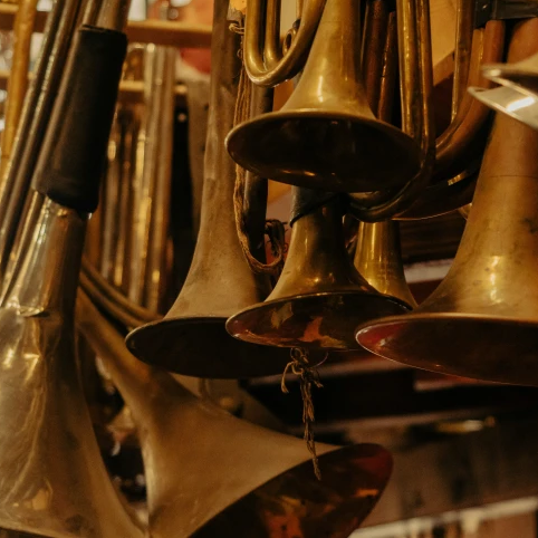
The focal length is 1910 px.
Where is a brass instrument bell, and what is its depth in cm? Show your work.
Location: (316, 286)
Edge pixels: (296, 346), (340, 201)
Apparent size = sqrt((340 - 296)^2 + (346 - 201)^2) = 152 px
True size: about 8.2 cm
Depth = focal length * true size / apparent size = 1910 * 8.2 / 152 = 103.0 cm
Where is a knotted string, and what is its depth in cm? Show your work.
Location: (306, 385)
Edge pixels: (298, 347), (319, 480)
Apparent size = sqrt((319 - 298)^2 + (480 - 347)^2) = 135 px
True size: about 7.5 cm
Depth = focal length * true size / apparent size = 1910 * 7.5 / 135 = 106.1 cm
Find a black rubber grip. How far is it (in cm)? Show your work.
Location: (82, 122)
Edge pixels: (64, 204), (104, 30)
Apparent size = sqrt((104 - 64)^2 + (204 - 30)^2) = 179 px
True size: about 11.7 cm
Depth = focal length * true size / apparent size = 1910 * 11.7 / 179 = 124.8 cm
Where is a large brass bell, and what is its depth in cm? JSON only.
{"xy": [217, 231], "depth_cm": 116.2}
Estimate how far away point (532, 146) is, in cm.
94.4
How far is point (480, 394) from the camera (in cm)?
180.0
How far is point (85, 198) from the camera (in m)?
1.249
